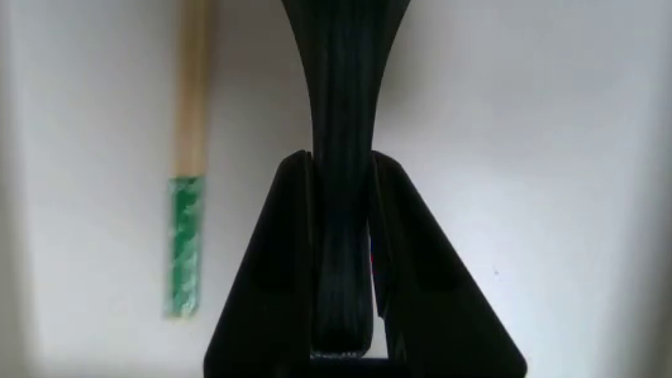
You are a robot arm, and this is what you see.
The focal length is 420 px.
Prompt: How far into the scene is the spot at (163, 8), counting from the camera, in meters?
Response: 0.175

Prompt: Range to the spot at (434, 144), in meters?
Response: 0.206

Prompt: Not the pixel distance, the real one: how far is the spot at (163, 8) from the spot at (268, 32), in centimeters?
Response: 4.8

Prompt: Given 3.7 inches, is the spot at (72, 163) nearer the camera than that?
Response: nope

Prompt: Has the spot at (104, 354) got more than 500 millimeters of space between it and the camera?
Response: nope

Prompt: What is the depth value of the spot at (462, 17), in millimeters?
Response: 191

